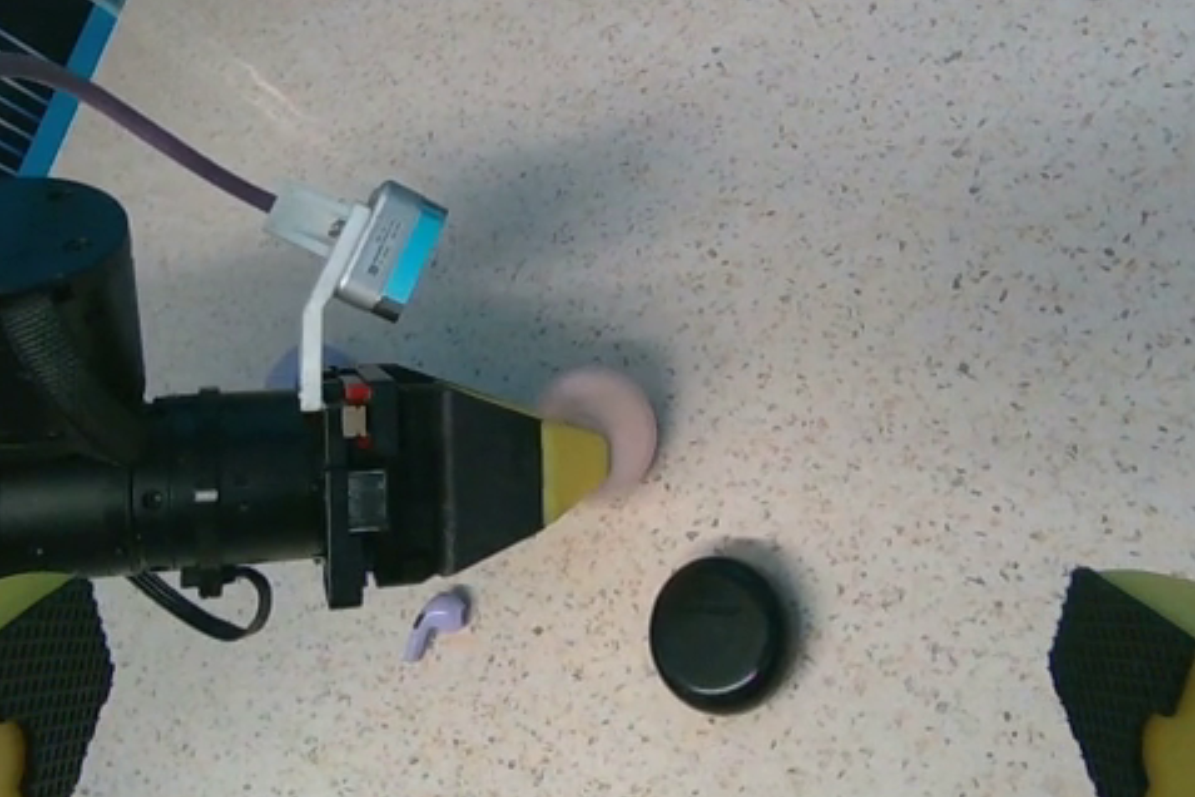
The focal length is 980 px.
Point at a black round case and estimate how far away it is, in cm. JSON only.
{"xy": [722, 632], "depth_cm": 31.1}
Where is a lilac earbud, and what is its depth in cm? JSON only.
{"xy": [437, 615], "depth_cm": 38.3}
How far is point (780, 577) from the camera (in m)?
0.327
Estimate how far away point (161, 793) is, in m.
0.436
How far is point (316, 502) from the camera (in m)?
0.290
